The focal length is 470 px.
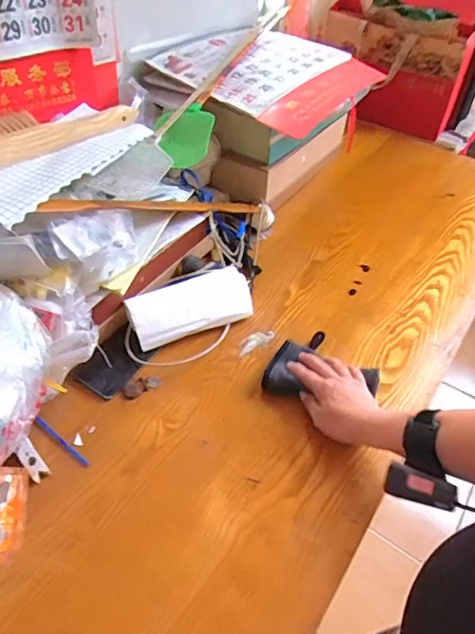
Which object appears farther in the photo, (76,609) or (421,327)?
(421,327)

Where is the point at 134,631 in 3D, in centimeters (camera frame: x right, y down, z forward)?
(-10.1, 30.6, 46.3)

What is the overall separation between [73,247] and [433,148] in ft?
3.169

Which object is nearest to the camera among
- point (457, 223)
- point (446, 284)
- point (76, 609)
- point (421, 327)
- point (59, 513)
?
point (76, 609)

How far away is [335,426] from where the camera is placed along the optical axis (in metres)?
0.575

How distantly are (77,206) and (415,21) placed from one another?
93.8 cm

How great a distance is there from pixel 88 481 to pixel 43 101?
1.775 ft

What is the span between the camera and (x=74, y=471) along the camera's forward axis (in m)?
0.574

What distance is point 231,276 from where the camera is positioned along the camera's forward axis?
2.439 feet

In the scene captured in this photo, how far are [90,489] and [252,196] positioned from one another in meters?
0.592

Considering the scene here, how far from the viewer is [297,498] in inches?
22.02

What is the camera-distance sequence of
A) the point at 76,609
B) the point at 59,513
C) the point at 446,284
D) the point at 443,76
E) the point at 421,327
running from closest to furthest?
the point at 76,609 < the point at 59,513 < the point at 421,327 < the point at 446,284 < the point at 443,76

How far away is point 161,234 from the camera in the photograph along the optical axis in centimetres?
72.3

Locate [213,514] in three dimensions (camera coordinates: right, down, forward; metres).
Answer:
(-0.027, 0.226, 0.542)

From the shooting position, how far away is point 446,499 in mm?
473

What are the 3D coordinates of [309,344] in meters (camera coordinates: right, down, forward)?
(0.110, 0.043, 0.719)

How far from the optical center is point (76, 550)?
51.3 cm

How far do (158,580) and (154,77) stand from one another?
78.3cm

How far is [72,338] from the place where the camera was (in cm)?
59.0

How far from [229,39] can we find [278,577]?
0.951 m

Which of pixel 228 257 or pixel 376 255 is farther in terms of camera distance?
pixel 376 255

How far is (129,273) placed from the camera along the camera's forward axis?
25.83 inches

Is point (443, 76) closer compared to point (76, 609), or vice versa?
point (76, 609)
